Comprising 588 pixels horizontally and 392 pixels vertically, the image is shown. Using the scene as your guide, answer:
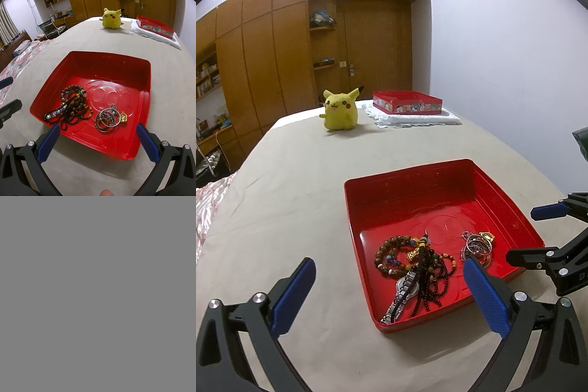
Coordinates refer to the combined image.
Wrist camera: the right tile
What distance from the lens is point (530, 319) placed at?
1.86 inches

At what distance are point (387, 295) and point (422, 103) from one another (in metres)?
0.70

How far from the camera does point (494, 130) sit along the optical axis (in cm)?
121.7

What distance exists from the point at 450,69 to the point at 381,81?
1.16m

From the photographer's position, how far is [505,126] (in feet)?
3.59

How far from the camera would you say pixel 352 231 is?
0.22 metres

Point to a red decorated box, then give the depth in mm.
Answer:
(407, 102), 661 mm

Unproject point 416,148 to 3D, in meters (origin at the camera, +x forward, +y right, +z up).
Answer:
(0.516, 0.071, 0.136)

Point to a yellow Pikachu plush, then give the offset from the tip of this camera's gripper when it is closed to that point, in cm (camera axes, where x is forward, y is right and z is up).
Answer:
[341,109], offset (43.7, -17.1, 33.6)

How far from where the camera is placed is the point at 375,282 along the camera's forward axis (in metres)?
0.23

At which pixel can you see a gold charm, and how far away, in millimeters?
(489,237), 275 millimeters

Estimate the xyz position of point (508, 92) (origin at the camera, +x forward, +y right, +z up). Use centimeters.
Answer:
(94.0, 79.9, 72.6)

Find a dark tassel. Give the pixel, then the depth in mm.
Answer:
[422, 261], 244 mm

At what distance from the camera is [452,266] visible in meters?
0.25

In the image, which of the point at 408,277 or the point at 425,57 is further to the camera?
the point at 425,57

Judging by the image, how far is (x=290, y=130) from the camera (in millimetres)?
707

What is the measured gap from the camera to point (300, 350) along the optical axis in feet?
0.50

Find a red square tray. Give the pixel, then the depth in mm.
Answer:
(410, 193), 350 mm

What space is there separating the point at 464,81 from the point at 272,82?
1.91m

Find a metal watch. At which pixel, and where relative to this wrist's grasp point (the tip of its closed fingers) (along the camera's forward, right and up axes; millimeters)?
(403, 291), offset (89, 17, -82)

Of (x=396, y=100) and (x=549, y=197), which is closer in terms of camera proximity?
(x=549, y=197)

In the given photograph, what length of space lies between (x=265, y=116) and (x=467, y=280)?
2.29m

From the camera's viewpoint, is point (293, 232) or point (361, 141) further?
point (361, 141)
